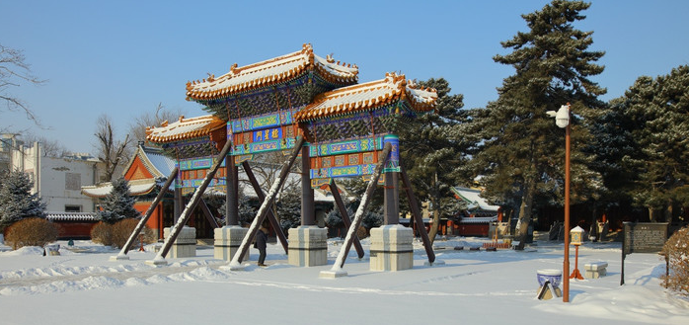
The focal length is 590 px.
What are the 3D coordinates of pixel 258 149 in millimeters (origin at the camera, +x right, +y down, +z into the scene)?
(-2749, -408, 18676)

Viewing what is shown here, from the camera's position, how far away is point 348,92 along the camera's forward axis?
16917mm

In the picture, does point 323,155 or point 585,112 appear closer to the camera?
point 323,155

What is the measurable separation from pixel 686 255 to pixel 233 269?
10.5m

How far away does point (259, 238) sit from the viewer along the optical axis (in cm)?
1696

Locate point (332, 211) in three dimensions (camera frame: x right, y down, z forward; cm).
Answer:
(-86, 343, 4069)

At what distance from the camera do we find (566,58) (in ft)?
87.2

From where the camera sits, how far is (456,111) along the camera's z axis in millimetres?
32481

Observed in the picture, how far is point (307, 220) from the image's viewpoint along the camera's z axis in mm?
17229

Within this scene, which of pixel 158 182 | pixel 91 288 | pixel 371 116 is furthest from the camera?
pixel 158 182

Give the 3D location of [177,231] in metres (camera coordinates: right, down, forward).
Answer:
(-5.24, 2.17, 18.45)

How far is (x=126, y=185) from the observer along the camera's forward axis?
32.7 metres

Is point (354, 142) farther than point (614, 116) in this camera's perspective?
No

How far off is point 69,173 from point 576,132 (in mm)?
45818

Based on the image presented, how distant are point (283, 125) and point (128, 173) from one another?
24.2m

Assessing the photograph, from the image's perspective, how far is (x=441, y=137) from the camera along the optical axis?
29.3 m

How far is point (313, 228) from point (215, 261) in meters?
3.93

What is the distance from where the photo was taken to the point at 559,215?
40.9 metres

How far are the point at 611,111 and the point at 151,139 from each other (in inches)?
833

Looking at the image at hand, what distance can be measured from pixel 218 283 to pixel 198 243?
23742 millimetres

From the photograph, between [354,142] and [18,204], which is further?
[18,204]

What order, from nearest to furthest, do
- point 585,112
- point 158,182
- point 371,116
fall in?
point 371,116
point 585,112
point 158,182

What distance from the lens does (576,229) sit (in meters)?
12.4
